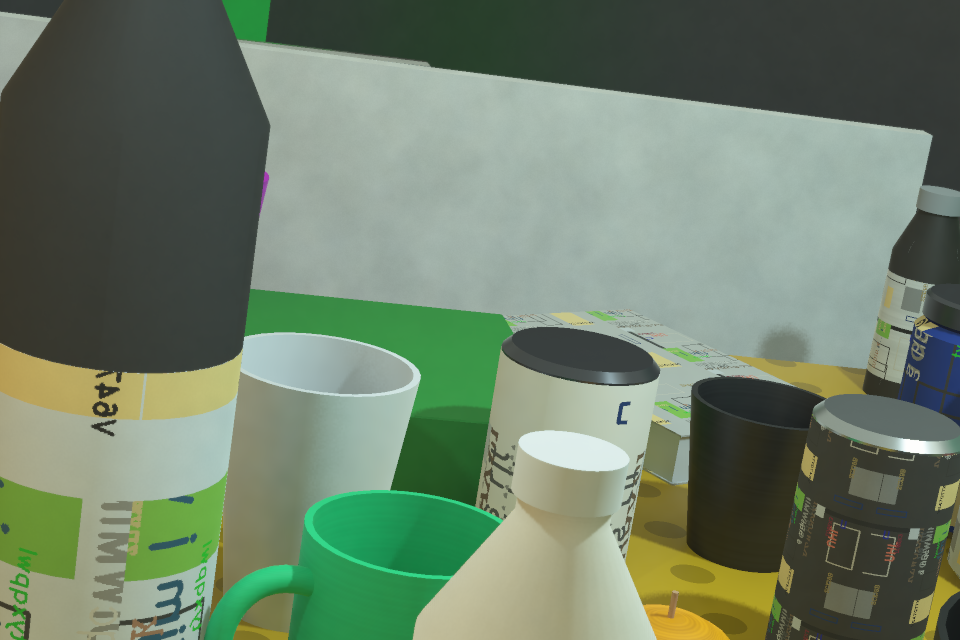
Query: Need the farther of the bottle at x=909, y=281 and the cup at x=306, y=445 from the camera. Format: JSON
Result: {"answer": "bottle"}
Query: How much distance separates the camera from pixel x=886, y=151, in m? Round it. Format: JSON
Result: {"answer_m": 1.51}
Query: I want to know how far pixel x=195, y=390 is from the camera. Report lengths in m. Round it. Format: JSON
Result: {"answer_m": 0.64}
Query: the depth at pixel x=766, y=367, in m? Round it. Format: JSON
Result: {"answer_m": 1.33}
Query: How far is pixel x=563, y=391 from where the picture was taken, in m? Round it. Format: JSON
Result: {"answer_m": 0.87}
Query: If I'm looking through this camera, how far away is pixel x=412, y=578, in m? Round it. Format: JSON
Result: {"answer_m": 0.67}
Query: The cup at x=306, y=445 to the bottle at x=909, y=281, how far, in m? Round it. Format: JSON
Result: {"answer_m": 0.60}
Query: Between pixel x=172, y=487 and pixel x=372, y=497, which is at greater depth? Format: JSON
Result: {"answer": "pixel x=372, y=497"}
